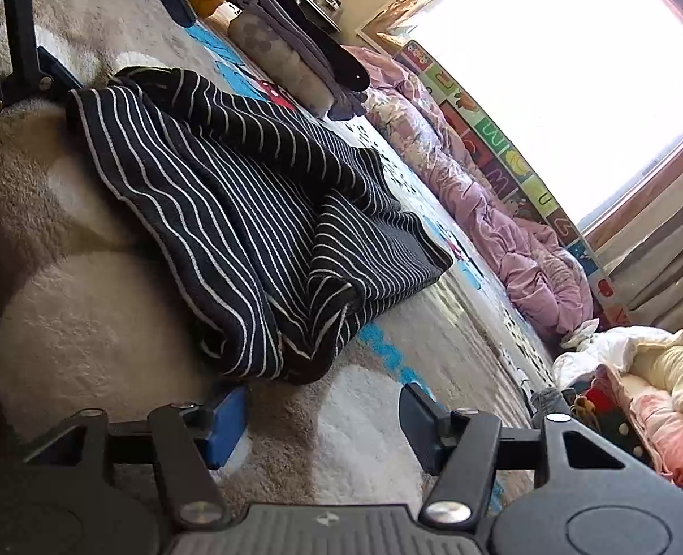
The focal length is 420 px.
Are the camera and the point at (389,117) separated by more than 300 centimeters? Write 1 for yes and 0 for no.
0

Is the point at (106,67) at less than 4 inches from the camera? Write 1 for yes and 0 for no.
0

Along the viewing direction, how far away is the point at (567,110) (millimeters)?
About 1706 millimeters

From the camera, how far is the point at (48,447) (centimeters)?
About 6.4 centimeters

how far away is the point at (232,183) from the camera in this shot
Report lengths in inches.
About 8.5 inches

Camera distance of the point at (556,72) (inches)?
About 66.5 inches

